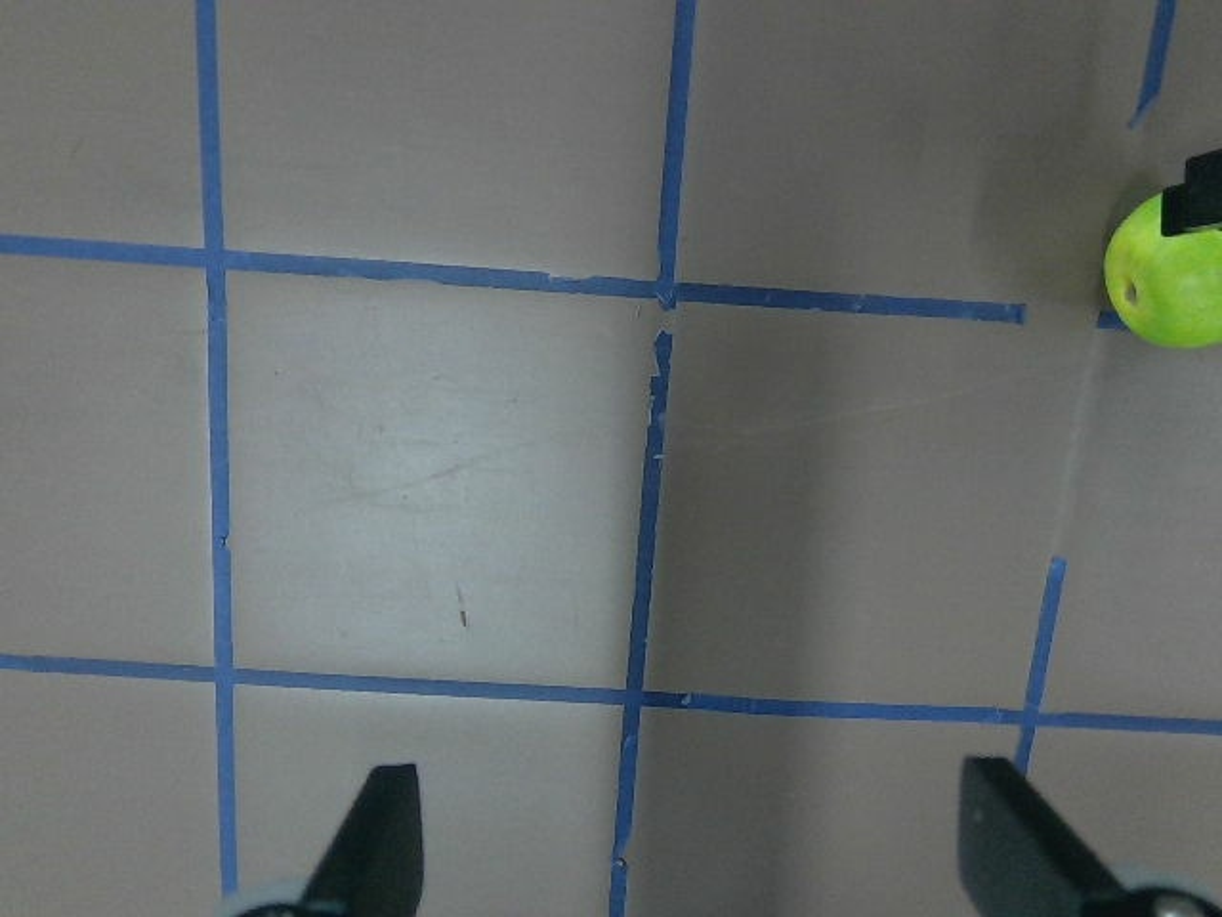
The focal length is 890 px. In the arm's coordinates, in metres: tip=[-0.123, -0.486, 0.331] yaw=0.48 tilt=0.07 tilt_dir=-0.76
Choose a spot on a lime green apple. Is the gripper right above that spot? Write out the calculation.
Lime green apple: pixel (1165, 277)
Spot straight below the gripper: (628, 455)
Offset right in the picture: about 0.254 m
Offset up in the picture: about 0.091 m
Picture right, in the arm's axes = (cos(yaw), sin(yaw)) = (cos(0.48), sin(0.48)) = (0.887, 0.462)
Picture up, in the arm's axes = (-sin(yaw), cos(yaw)) = (-0.462, 0.887)
Move = offset right * picture right + offset up * picture up = 0.254 * (0.887, 0.462) + 0.091 * (-0.462, 0.887) = (0.183, 0.198) m
Goal = tip + move = (-0.123, -0.486) + (0.183, 0.198) = (0.060, -0.288) m
Length of the move = sqrt(0.183^2 + 0.198^2) = 0.270 m
Lined up (within 0.02 m)? 0.270 >= 0.02, so no
